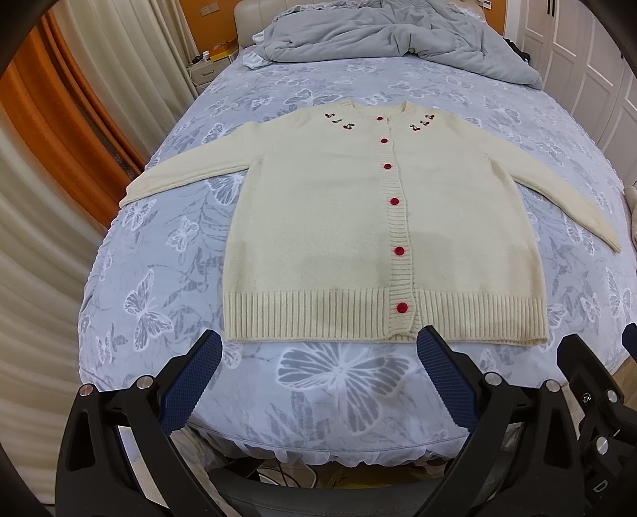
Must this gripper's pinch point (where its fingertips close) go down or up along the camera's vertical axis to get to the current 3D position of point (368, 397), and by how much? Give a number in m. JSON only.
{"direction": "down", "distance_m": 0.122}

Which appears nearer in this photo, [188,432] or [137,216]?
[188,432]

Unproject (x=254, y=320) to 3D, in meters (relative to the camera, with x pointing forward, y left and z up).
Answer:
(0.294, 0.079, -0.076)

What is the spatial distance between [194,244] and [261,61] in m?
0.923

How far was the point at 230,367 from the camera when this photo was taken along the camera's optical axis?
27.7 centimetres

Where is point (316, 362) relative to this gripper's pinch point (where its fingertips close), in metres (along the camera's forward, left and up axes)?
(0.139, 0.002, -0.085)

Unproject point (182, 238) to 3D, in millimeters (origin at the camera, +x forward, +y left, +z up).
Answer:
(385, 237, 37)

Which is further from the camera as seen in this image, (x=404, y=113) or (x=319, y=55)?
(x=319, y=55)

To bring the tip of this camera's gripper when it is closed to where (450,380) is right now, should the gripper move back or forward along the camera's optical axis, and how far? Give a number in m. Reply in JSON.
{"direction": "back", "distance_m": 0.055}

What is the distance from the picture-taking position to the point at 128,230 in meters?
0.426

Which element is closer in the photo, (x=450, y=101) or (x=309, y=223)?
(x=309, y=223)

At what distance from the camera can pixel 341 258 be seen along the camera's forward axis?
0.324 m

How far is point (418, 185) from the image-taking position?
36.1 cm

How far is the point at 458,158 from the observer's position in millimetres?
396

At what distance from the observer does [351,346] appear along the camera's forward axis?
273mm

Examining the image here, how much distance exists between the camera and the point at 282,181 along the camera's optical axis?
16.10 inches

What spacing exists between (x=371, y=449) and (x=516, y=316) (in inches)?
9.92

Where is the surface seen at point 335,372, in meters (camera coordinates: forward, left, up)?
(0.261, -0.021, -0.130)

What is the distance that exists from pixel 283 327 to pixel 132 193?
1.774 ft

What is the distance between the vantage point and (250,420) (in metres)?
0.246

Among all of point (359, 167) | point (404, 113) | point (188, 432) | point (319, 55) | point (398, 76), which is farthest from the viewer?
point (319, 55)

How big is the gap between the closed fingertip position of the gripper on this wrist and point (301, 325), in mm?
164

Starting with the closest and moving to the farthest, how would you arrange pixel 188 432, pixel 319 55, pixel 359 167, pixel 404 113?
pixel 188 432 < pixel 359 167 < pixel 404 113 < pixel 319 55

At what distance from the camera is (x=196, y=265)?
35.5cm

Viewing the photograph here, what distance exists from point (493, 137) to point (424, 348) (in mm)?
591

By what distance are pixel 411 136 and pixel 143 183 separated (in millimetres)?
637

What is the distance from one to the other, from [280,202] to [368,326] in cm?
23.3
